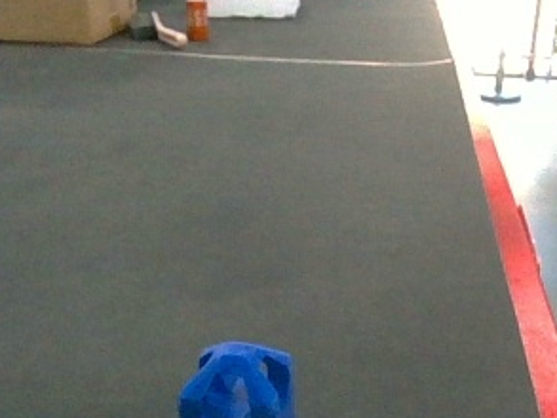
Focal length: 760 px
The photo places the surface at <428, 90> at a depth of 1246 mm.
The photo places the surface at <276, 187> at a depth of 834 mm.
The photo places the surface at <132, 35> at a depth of 1670 mm.
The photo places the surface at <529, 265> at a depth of 639 mm.
